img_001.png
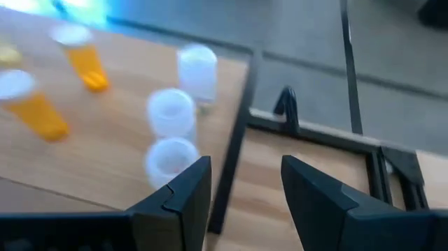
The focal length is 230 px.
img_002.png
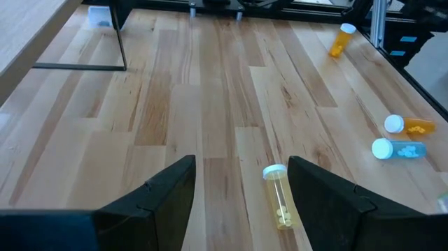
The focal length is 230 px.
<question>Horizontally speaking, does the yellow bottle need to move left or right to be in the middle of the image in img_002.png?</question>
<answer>left</answer>
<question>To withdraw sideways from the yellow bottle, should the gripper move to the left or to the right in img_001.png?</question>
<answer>right</answer>
